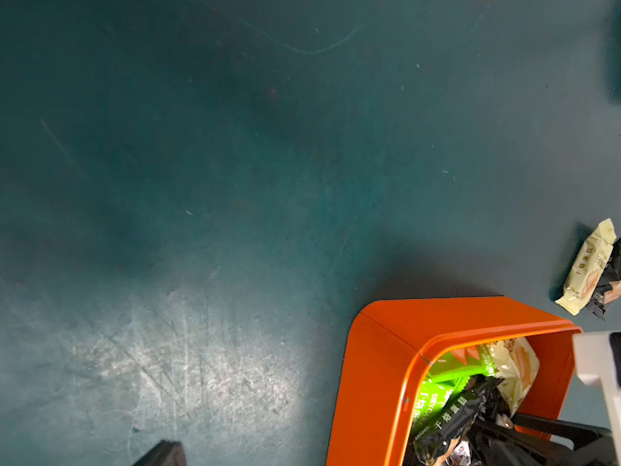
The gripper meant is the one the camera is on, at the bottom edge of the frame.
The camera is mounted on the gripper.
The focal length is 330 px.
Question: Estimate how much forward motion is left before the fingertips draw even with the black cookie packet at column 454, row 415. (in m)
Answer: 0.094

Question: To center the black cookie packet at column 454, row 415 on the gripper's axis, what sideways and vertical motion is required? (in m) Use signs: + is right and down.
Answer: (+0.079, +0.086)

